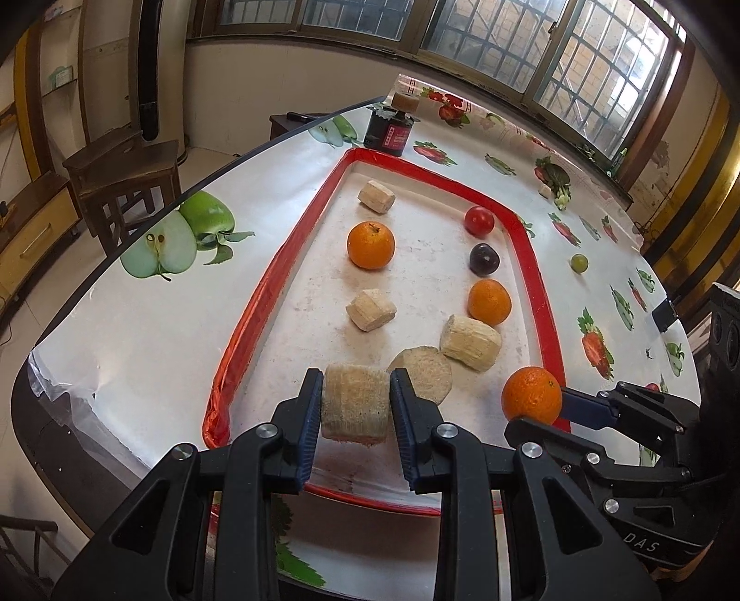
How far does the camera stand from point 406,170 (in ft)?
0.918

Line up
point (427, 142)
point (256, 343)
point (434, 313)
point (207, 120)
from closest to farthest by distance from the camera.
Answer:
1. point (256, 343)
2. point (434, 313)
3. point (427, 142)
4. point (207, 120)

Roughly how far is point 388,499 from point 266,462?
3.34 inches

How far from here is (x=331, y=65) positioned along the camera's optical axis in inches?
41.32

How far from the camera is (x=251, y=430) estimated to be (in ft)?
0.252

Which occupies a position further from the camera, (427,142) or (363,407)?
(427,142)

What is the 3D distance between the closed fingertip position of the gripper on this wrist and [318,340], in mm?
41

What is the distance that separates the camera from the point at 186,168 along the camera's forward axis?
145.9 centimetres

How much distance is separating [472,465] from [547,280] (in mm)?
291

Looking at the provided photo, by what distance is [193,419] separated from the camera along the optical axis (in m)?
0.117

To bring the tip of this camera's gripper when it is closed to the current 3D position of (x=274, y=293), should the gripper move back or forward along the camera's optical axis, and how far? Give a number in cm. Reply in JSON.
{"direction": "forward", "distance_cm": 2.5}

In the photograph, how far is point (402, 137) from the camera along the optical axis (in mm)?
326

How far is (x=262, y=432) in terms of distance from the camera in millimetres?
76

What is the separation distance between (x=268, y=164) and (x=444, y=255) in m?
0.182

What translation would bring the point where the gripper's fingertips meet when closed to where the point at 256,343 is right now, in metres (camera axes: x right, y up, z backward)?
(-0.051, 0.014, -0.011)

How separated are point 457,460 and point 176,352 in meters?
0.144

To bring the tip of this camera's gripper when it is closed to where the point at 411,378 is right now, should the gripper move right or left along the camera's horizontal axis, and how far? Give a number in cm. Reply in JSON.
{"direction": "right", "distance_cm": 2.7}

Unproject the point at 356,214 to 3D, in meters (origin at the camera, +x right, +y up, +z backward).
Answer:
(0.001, 0.078, -0.243)

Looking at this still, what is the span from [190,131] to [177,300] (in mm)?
2124

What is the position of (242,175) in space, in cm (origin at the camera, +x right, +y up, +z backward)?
(-9.7, 11.0, -21.5)

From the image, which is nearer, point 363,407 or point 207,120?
point 363,407

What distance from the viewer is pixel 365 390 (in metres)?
0.109

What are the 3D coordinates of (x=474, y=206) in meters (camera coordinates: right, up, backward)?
(0.135, 0.110, -0.289)

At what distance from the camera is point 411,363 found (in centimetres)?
13.5

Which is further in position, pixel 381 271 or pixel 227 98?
pixel 227 98

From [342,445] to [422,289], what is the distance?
12.6cm

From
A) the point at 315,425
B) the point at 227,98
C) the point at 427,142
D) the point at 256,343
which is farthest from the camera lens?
the point at 227,98
